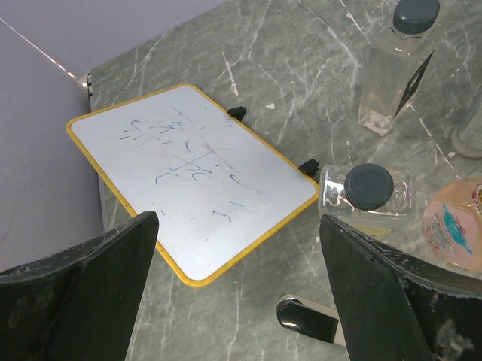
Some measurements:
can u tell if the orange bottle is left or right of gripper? right
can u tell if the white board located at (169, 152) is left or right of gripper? left
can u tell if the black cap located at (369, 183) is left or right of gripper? right
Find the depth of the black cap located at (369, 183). around 0.222 m
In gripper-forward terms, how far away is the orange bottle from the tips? around 0.069 m
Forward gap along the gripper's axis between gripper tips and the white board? around 0.198 m
